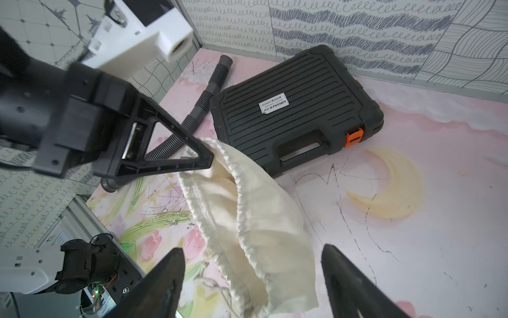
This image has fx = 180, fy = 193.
what's the forward distance to the black case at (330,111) from the fingertips along the gripper's pointing direction 13.4 inches
What direction, left or right, puts the gripper in line with the black case? Right
